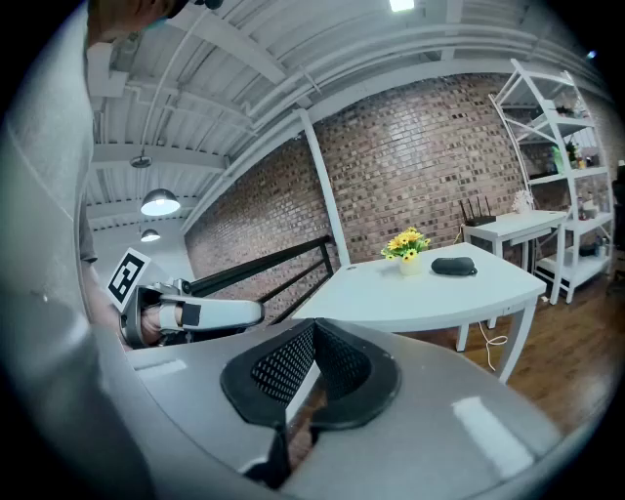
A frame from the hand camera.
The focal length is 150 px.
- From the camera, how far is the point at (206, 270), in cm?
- 366.3 centimetres
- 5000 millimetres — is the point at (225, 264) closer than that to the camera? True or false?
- true
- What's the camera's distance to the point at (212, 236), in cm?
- 312.3 centimetres
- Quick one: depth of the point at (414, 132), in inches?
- 41.5 inches
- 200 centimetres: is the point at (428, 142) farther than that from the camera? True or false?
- false
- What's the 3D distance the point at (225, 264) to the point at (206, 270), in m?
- 1.298 metres
